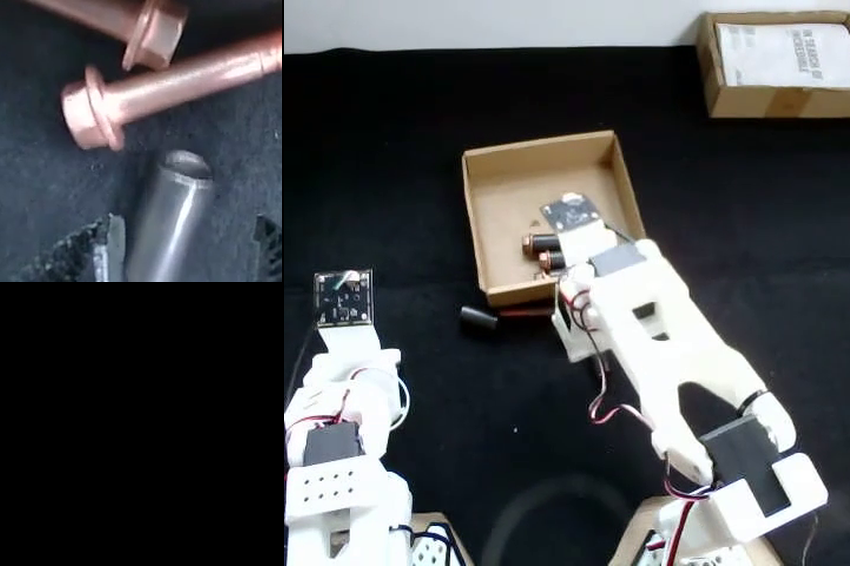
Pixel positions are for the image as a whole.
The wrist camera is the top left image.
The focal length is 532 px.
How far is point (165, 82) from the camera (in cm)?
13.1
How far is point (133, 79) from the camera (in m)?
0.133
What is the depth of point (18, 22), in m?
0.133
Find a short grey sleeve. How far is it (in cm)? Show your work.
Location: (169, 221)
Edges: (135, 209), (197, 233)
Span in pixels = sqrt((197 - 135)^2 + (233 - 209)^2) = 66 px
Physical span: about 1.8 cm
Distance from the camera = focal length * physical span / span in pixels = 532 * 1.8 / 66 = 14.5 cm
